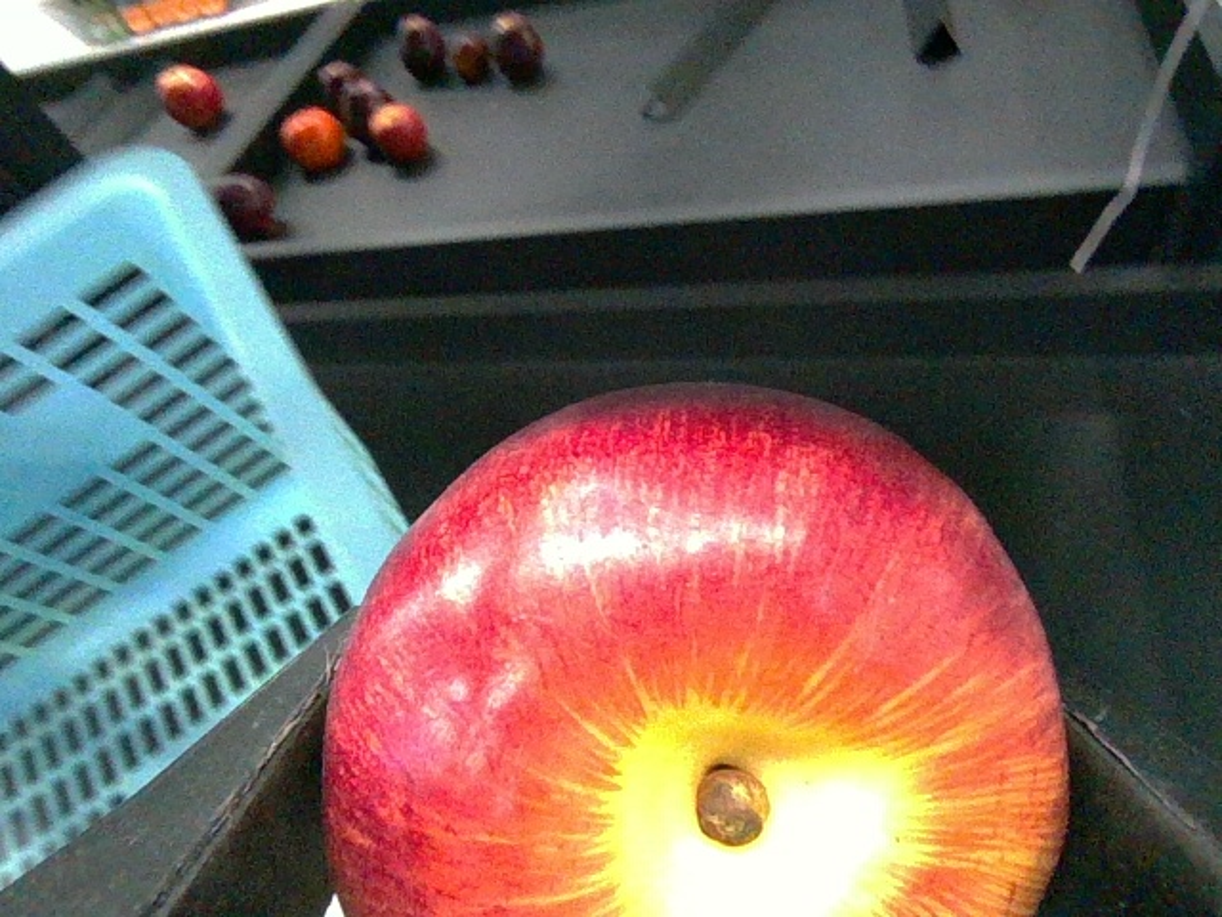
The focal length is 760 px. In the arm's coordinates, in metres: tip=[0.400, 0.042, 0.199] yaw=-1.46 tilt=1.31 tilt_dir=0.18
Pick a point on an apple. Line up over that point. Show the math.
Apple: pixel (701, 658)
Going straight down, the gripper lands at: (671, 638)
Gap right in the image ≈ 0.007 m
Gap up in the image ≈ -0.022 m
Image right, in the arm's axes = (cos(yaw), sin(yaw)) = (cos(-1.46), sin(-1.46)) = (0.111, -0.994)
Image up, in the arm's axes = (-sin(yaw), cos(yaw)) = (0.994, 0.111)
Move = gap right · image right + gap up · image up = 0.007 · (0.111, -0.994) + (-0.022) · (0.994, 0.111) = (-0.021, -0.009) m
New position = tip + move = (0.400, 0.042) + (-0.021, -0.009) = (0.379, 0.033) m
Distance to move = √((-0.021)² + (-0.009)²) = 0.023 m
Already lined up (within 0.02 m)? 0.023 ≥ 0.02, so no
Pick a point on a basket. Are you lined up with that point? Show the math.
Basket: pixel (197, 516)
Going straight down, the gripper lands at: (671, 638)
Gap right in the image ≈ -0.272 m
Gap up in the image ≈ 0.205 m
Image right, in the arm's axes = (cos(yaw), sin(yaw)) = (cos(-1.46), sin(-1.46)) = (0.111, -0.994)
Image up, in the arm's axes = (-sin(yaw), cos(yaw)) = (0.994, 0.111)
Move = gap right · image right + gap up · image up = -0.272 · (0.111, -0.994) + 0.205 · (0.994, 0.111) = (0.174, 0.293) m
New position = tip + move = (0.400, 0.042) + (0.174, 0.293) = (0.574, 0.335) m
Distance to move = √(0.174² + 0.293²) = 0.341 m
Lined up (within 0.02 m)? 0.341 ≥ 0.02, so no
